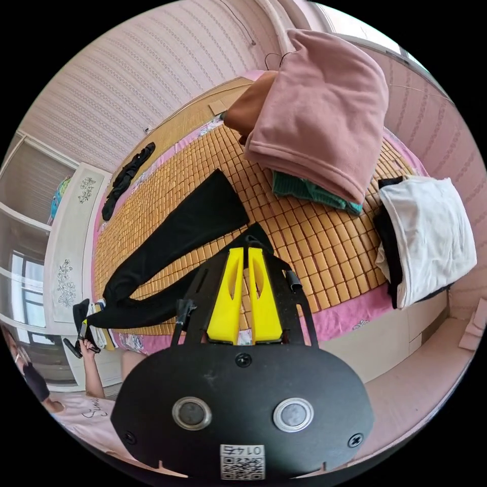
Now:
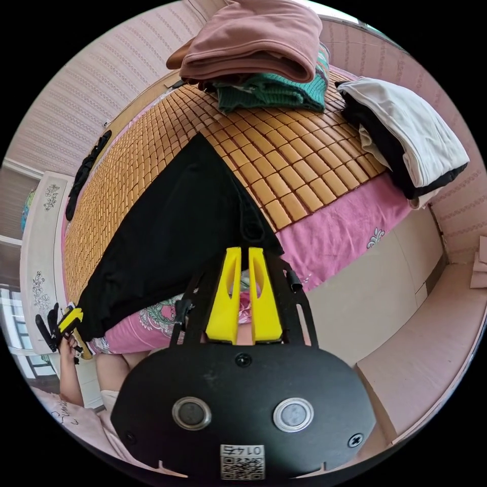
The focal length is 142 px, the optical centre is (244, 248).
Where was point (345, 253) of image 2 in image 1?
[335, 333]
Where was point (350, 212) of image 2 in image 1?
[345, 312]
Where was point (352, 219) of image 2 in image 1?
[345, 317]
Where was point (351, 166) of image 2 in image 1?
[359, 279]
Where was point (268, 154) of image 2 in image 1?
[305, 258]
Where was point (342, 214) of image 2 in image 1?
[340, 313]
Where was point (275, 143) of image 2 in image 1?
[312, 249]
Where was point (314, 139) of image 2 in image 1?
[342, 250]
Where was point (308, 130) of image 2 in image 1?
[340, 240]
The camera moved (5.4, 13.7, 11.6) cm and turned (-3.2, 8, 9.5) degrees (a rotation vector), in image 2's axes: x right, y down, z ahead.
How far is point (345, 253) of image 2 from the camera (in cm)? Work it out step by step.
Same point in image 1: (335, 333)
Lens distortion: too large to triangulate
Depth ~ 17.1 cm
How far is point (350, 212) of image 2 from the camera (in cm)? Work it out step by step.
Same point in image 1: (345, 312)
Lens distortion: too large to triangulate
Depth ~ 15.9 cm
